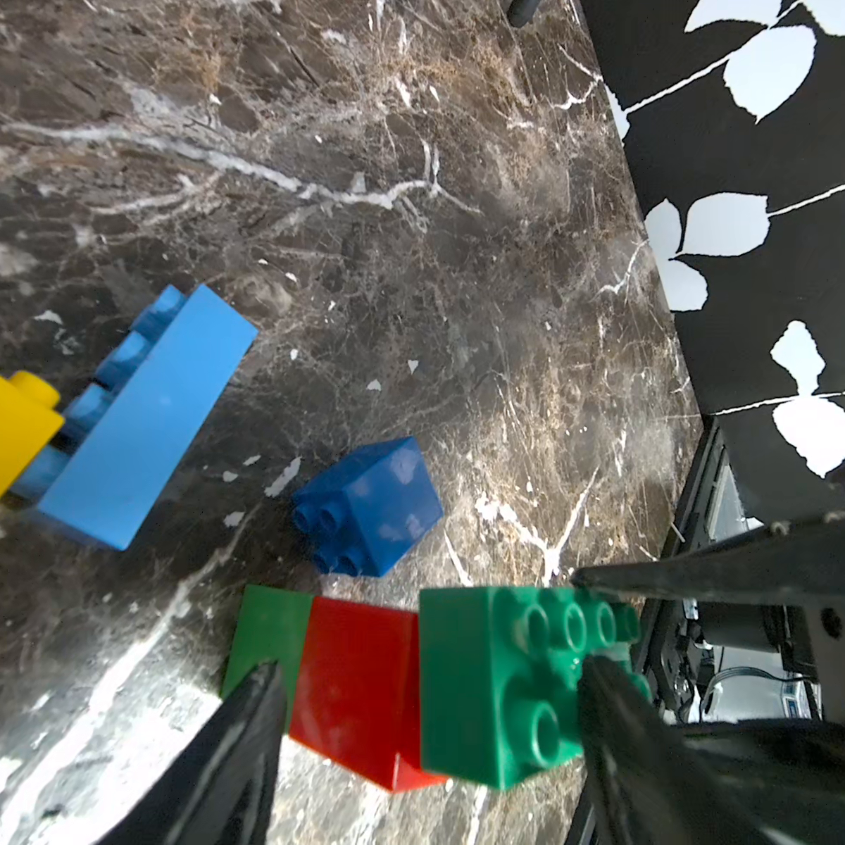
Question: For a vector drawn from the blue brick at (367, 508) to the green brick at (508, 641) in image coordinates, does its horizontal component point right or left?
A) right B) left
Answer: A

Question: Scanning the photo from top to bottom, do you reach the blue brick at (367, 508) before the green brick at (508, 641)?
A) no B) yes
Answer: B

